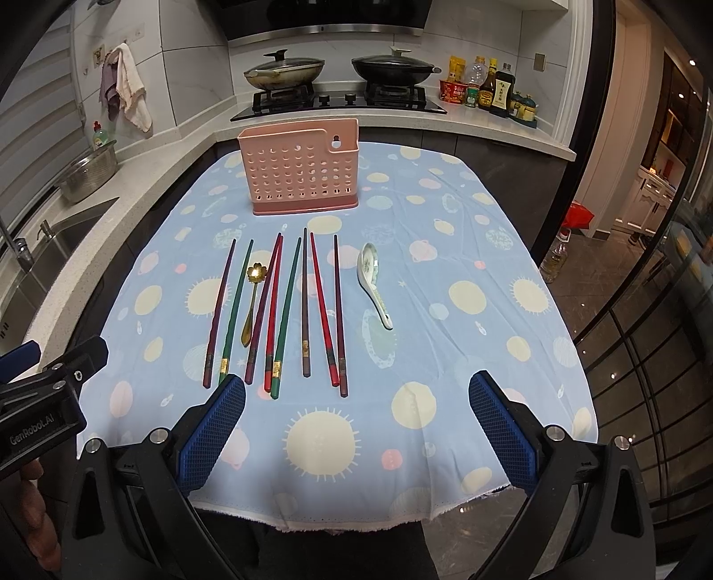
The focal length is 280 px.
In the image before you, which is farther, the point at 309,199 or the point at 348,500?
the point at 309,199

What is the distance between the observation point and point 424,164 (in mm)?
589

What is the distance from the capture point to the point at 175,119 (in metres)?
0.628

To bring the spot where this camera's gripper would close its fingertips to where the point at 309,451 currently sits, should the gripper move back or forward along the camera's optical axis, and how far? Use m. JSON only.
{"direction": "forward", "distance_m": 0.090}

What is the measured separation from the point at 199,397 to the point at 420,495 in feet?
0.781

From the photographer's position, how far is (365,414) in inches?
9.61

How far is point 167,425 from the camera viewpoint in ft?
0.720

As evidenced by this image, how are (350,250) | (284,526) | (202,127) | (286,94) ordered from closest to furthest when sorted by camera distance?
(284,526) < (350,250) < (202,127) < (286,94)

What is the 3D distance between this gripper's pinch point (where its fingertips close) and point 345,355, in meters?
0.157

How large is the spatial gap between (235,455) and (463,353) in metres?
0.258

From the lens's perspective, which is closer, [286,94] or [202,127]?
[202,127]

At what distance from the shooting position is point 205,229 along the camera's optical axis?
41.8cm

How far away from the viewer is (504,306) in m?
0.329

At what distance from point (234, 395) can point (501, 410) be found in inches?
3.99

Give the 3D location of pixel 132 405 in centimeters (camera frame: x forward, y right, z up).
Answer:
(22.6, -26.5, -12.4)

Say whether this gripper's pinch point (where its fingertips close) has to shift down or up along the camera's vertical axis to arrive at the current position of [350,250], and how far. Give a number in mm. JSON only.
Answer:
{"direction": "up", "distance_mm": 105}

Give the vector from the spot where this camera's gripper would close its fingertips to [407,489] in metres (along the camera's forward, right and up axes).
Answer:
(0.070, 0.042, -0.131)

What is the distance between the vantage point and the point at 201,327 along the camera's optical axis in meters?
0.299

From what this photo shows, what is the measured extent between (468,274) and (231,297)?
1.043 feet

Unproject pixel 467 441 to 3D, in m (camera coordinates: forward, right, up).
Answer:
(0.224, 0.104, -0.135)

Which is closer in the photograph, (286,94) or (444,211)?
(444,211)

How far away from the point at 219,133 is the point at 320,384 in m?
0.859

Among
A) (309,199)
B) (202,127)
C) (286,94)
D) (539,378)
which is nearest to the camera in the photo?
(539,378)

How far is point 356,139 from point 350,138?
1.4cm

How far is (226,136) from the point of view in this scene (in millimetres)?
706

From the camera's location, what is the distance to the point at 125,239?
397mm

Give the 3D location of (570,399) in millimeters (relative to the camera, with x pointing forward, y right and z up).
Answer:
(242, 254, -119)
